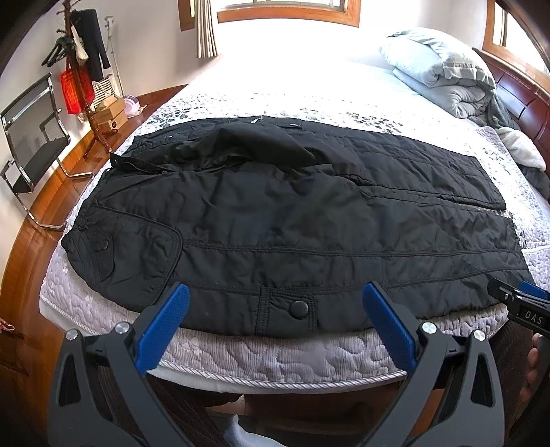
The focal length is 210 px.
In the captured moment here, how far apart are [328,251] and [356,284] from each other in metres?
0.049

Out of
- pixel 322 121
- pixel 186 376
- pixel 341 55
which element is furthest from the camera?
pixel 341 55

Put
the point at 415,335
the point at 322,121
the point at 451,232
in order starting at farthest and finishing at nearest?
1. the point at 322,121
2. the point at 451,232
3. the point at 415,335

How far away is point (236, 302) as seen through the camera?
0.664ft

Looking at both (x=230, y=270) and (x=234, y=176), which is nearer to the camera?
(x=230, y=270)

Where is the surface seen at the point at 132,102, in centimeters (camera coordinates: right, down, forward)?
(-168.9, -145.9, 172.6)

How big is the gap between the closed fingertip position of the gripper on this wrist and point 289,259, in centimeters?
9.7

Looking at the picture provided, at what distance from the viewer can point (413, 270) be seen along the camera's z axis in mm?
214

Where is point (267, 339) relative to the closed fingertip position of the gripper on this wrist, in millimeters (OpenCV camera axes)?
(-8, 79, 63)

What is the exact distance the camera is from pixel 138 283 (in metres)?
0.205

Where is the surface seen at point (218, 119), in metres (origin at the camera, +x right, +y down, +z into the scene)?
(-0.136, -0.252, 0.437)

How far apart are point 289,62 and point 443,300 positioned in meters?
1.387

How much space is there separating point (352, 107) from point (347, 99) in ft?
0.290

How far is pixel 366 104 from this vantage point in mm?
601

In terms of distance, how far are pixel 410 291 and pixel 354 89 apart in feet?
2.770

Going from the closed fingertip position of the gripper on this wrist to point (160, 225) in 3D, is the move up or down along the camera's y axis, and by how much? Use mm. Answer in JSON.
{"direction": "up", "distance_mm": 38}

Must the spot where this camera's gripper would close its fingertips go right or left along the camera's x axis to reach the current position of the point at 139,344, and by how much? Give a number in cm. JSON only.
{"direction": "left", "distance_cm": 5.1}

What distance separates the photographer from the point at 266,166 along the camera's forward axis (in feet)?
1.016

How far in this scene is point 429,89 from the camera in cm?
74.3

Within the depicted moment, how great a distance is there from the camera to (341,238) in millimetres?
238

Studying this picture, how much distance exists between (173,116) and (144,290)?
0.542 meters

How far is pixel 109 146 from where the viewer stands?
1.426m

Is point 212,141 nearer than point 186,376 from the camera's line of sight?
No

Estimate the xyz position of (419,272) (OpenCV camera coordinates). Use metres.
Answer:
(0.176, 0.055, 0.213)

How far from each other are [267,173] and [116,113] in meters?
2.381

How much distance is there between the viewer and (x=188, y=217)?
0.258 metres

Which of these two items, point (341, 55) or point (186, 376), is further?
point (341, 55)
